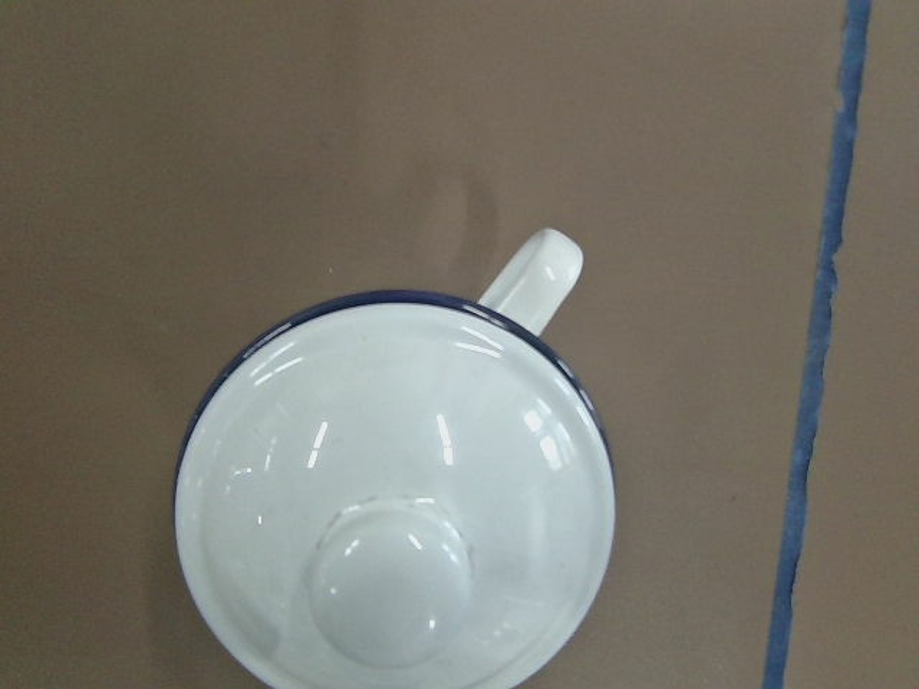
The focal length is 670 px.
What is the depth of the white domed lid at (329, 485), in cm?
15.7
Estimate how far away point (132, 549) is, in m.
0.265
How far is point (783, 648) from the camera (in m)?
0.286
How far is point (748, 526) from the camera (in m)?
0.277
